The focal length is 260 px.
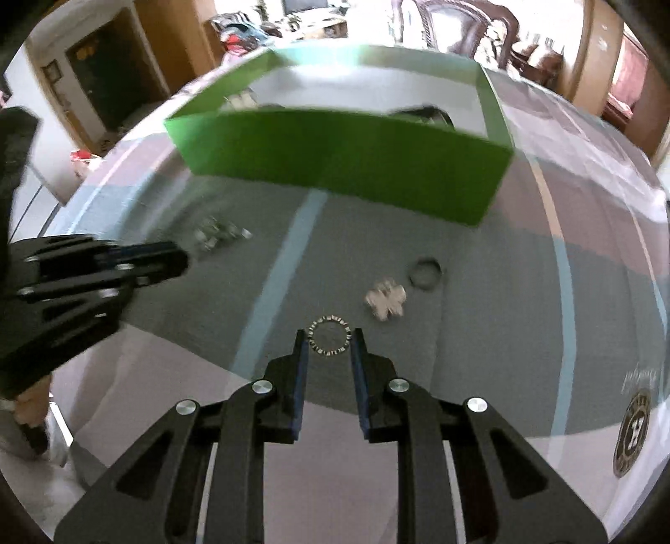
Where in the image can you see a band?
(426, 272)

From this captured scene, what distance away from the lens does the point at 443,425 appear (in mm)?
64

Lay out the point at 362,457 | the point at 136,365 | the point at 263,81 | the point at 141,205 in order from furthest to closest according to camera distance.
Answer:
the point at 263,81 > the point at 141,205 > the point at 136,365 > the point at 362,457

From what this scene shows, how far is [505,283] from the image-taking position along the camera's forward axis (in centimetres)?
14.4

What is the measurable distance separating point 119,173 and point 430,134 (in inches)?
16.76

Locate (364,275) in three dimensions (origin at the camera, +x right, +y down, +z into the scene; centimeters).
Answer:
(2.1, 0.2, 15.8)

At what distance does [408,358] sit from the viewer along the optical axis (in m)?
0.132

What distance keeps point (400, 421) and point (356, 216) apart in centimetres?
14.2

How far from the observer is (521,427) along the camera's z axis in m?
0.100

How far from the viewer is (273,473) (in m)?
0.108

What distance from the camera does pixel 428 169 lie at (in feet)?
0.460

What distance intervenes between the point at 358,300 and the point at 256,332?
6.4 cm

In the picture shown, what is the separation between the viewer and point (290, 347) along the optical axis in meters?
0.142

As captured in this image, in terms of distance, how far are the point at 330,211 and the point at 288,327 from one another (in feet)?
0.288

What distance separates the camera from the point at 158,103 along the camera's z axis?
102.79 inches

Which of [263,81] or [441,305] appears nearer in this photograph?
[441,305]

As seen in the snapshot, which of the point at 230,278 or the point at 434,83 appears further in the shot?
the point at 434,83

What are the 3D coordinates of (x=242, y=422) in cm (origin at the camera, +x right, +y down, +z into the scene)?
(-2.5, 4.3, 6.2)
